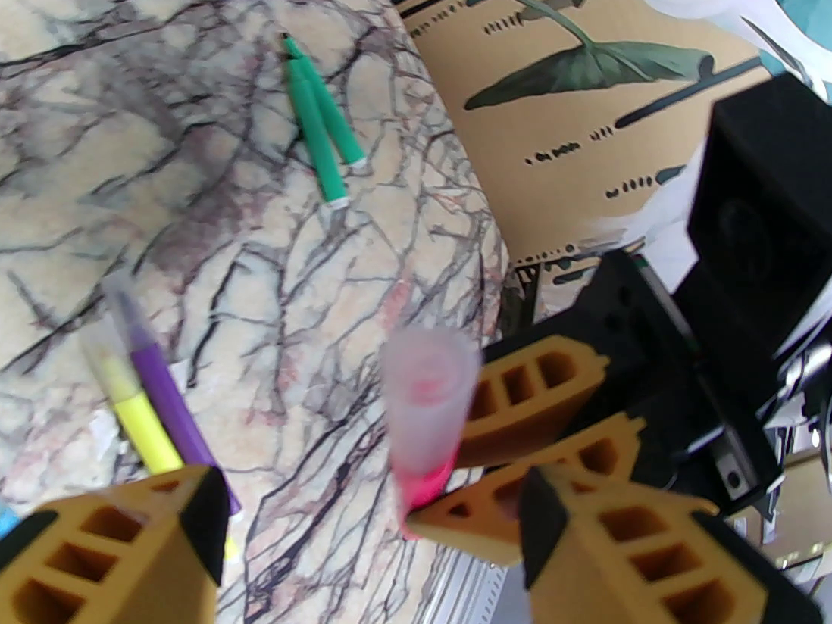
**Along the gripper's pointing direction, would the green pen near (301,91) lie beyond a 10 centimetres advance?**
Yes.

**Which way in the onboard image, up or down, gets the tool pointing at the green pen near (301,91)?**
up

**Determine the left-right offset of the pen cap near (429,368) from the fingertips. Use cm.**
right: 1.4

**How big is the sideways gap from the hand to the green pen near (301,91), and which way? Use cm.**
left: 3.6

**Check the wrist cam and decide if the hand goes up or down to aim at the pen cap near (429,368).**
up

